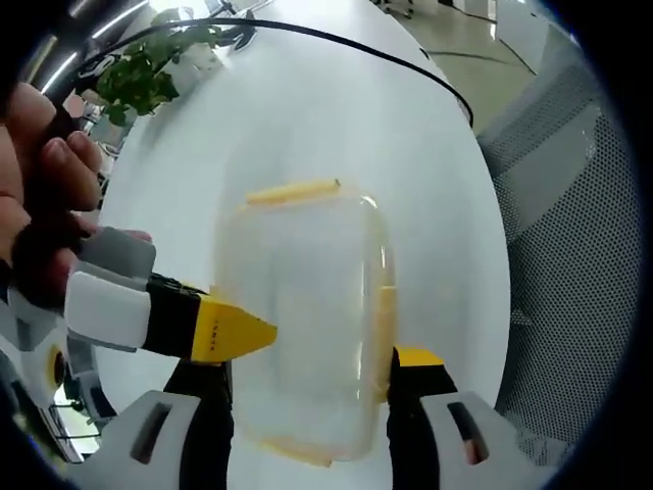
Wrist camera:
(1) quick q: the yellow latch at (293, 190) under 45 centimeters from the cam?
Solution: yes
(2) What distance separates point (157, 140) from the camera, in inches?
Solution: 17.0
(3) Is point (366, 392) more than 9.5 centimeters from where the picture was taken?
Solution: yes
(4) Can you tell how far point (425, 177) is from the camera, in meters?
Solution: 0.173
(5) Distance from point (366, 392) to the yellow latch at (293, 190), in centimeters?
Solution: 20.6
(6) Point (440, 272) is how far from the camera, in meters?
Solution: 0.155
